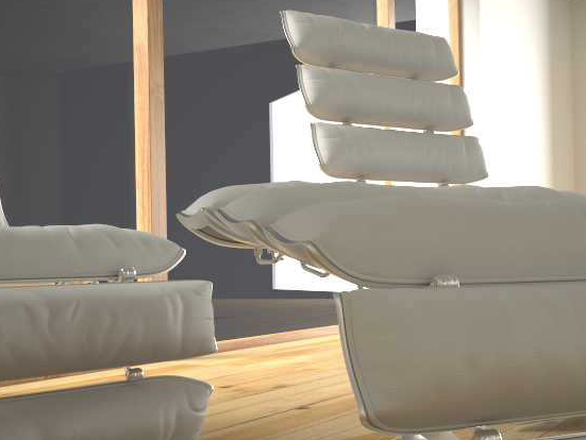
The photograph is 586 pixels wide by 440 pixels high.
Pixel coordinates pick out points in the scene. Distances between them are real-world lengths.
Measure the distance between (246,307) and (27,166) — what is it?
3.92ft

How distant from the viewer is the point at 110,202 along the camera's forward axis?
3137mm

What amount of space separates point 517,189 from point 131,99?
222 centimetres

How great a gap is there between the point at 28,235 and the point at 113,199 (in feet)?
5.67

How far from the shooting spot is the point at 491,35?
5894 millimetres

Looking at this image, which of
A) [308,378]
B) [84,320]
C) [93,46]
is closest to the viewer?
[84,320]

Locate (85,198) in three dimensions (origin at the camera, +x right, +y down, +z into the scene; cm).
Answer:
(-65, -7, 305)

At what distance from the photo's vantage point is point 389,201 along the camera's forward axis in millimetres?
963

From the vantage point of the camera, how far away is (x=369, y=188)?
3.69 ft

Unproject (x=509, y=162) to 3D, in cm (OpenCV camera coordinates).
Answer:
(142, -38, 611)

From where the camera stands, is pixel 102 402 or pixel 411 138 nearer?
pixel 102 402

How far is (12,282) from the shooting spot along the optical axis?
1389mm

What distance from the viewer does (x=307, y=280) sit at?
417cm

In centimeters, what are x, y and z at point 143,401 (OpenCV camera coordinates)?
(-23, 28, 148)

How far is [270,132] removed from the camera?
3964mm

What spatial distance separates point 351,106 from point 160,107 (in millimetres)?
1146

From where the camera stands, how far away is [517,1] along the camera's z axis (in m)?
6.36

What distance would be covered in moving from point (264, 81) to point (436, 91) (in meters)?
1.52

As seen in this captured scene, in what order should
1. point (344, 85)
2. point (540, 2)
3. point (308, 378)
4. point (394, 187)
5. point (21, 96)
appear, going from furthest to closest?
1. point (540, 2)
2. point (21, 96)
3. point (308, 378)
4. point (344, 85)
5. point (394, 187)

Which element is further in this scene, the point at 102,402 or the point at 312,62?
the point at 312,62

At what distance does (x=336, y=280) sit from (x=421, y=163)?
203 cm

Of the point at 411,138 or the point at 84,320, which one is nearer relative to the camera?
the point at 84,320

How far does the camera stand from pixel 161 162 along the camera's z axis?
333 centimetres
